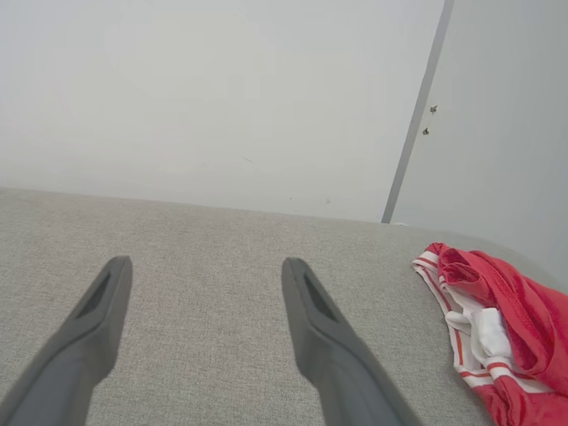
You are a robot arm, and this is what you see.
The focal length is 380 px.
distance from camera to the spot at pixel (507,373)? 266 millimeters from the camera.
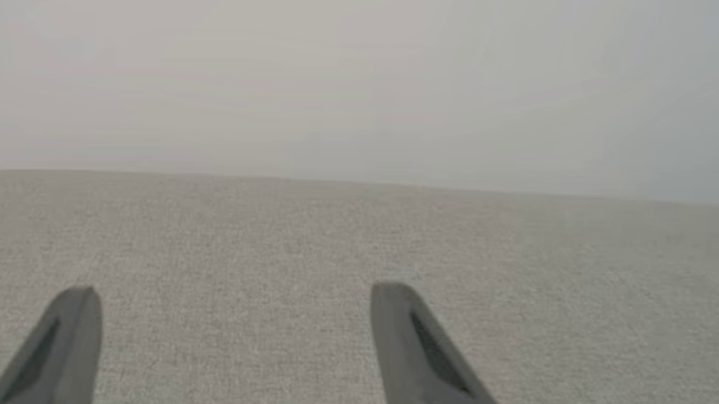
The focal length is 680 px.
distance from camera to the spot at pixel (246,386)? 298 millimeters from the camera.
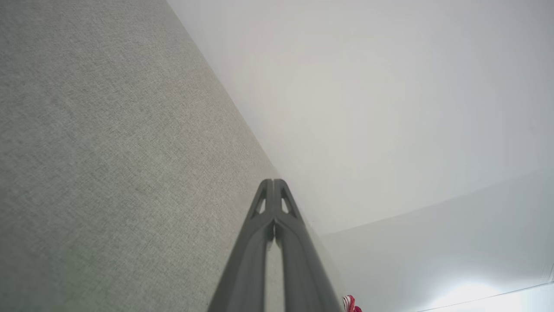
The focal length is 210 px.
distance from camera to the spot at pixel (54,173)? 131 millimeters from the camera.
